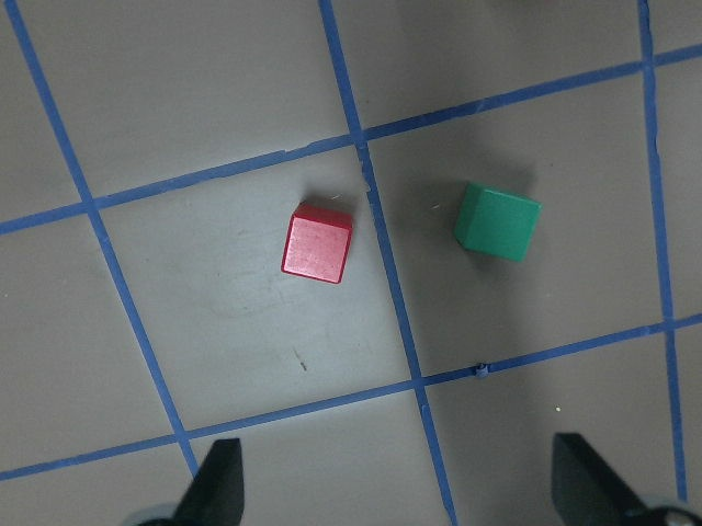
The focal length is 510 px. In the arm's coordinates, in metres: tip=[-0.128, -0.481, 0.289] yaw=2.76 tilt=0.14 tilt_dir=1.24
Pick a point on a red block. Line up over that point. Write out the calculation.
Red block: pixel (318, 241)
Going straight down, the gripper lands at: (367, 246)
Error right in the image: about -0.040 m
Error up in the image: about 0.015 m
Image right, in the arm's axes = (cos(yaw), sin(yaw)) = (cos(2.76), sin(2.76)) = (-0.928, 0.372)
Image up, in the arm's axes = (-sin(yaw), cos(yaw)) = (-0.372, -0.928)
Move = error right * image right + error up * image up = -0.040 * (-0.928, 0.372) + 0.015 * (-0.372, -0.928) = (0.032, -0.029) m
Goal = tip + move = (-0.128, -0.481) + (0.032, -0.029) = (-0.096, -0.510) m
Distance to move = sqrt(0.032^2 + (-0.029)^2) = 0.043 m
Lined up already (within 0.02 m)? 0.043 >= 0.02, so no
